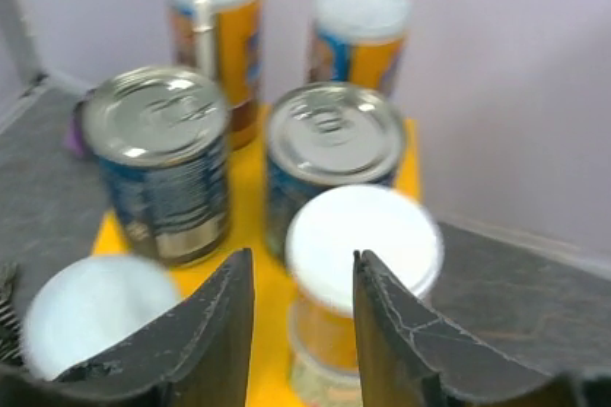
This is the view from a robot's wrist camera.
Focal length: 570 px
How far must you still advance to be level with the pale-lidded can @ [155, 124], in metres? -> 0.17
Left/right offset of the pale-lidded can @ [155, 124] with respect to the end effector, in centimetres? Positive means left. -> 9
